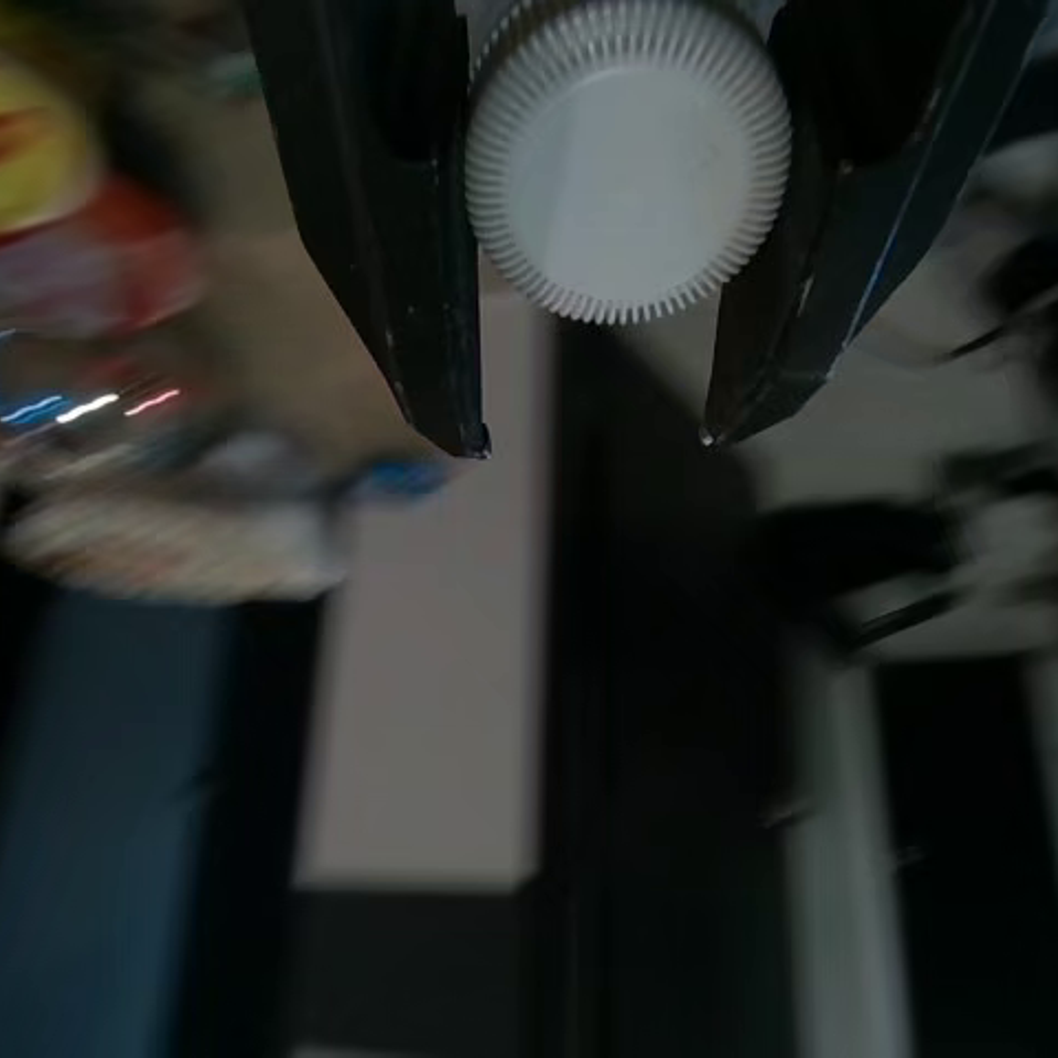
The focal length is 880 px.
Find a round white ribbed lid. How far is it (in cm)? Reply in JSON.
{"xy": [629, 122], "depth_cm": 7.0}
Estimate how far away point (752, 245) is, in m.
0.08
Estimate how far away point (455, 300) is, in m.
0.08
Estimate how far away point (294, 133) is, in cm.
6.6
